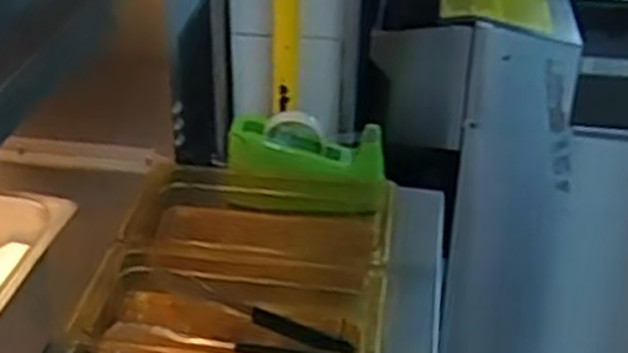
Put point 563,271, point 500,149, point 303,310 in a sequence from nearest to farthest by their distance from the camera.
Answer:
point 303,310 → point 500,149 → point 563,271

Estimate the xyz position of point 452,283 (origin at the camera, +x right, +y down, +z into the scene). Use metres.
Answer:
(0.212, 0.166, 1.398)

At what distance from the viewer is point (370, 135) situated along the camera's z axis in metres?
1.128

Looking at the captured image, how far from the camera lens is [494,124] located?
1.245 meters

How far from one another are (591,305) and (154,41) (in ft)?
2.654

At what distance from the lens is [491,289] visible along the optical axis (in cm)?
140.8

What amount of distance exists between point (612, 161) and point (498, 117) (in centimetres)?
17.3

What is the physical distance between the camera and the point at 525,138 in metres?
1.253

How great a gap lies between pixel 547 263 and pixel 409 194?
30.9 cm

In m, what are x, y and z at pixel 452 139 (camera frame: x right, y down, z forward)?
(0.193, -0.053, 1.261)

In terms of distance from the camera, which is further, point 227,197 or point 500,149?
point 500,149

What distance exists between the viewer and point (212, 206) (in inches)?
44.67

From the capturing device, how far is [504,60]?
1.187 metres

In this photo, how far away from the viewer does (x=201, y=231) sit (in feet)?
3.595

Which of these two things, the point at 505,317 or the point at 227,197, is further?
the point at 505,317

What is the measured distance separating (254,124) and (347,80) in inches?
9.40

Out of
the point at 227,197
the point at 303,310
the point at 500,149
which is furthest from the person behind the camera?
the point at 500,149

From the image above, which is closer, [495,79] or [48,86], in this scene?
[48,86]

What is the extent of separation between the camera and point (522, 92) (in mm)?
1220

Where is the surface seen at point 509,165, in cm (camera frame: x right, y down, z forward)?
(27.3, -1.7, 127.6)

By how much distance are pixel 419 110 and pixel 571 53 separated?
21.0 centimetres

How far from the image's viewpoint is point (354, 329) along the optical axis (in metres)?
0.976

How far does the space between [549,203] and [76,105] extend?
693 millimetres
